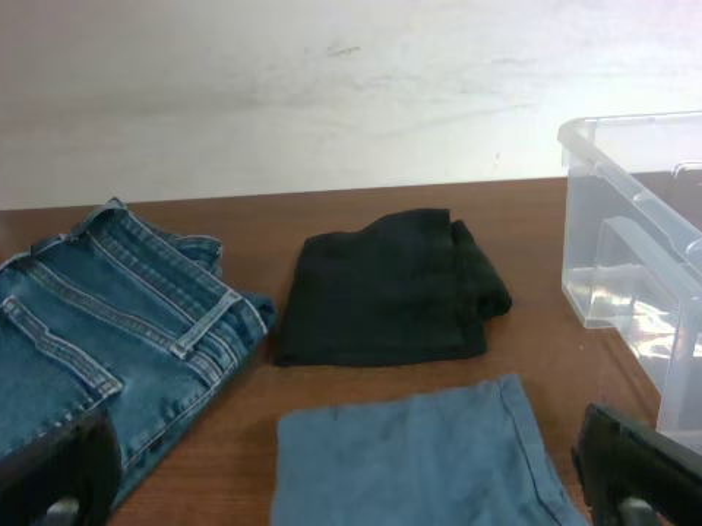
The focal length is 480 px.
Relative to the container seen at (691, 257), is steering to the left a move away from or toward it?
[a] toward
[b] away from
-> b
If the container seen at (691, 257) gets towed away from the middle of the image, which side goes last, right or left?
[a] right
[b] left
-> b
